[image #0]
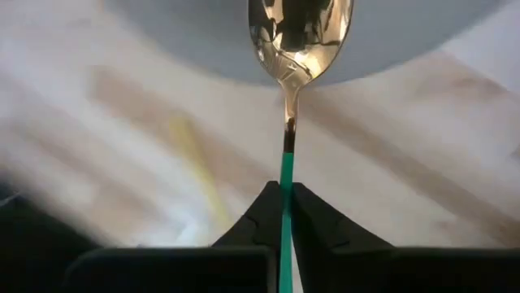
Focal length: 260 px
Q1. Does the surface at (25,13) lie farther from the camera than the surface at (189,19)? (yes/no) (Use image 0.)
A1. yes

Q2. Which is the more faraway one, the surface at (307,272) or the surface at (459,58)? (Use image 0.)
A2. the surface at (459,58)

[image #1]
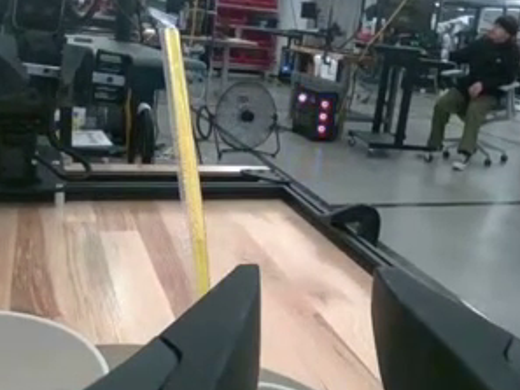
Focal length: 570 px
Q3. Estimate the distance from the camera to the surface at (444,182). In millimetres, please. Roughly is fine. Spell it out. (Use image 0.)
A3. one hundred eighty-seven millimetres

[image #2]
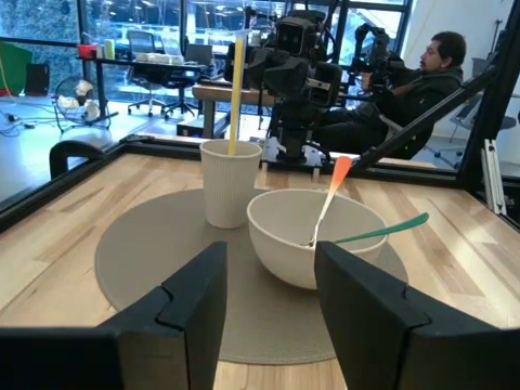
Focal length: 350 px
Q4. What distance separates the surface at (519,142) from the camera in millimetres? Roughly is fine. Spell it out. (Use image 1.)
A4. five thousand five hundred seventy-nine millimetres

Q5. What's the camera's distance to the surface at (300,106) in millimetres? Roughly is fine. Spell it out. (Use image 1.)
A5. four thousand seven hundred two millimetres

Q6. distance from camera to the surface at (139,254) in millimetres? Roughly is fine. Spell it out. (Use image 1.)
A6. six hundred one millimetres

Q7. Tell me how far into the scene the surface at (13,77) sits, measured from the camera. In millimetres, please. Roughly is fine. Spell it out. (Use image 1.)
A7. five hundred sixteen millimetres

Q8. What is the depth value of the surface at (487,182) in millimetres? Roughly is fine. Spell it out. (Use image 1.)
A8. four thousand three hundred sixteen millimetres

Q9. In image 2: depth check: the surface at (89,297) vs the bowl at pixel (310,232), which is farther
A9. the bowl at pixel (310,232)

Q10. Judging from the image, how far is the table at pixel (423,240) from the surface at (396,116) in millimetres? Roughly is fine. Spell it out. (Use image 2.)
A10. one thousand eight hundred forty-two millimetres

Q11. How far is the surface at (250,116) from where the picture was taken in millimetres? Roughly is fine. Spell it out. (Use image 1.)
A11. three thousand nine hundred eighty-nine millimetres

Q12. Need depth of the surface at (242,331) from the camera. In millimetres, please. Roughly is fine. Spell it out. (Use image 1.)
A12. seventy-eight millimetres

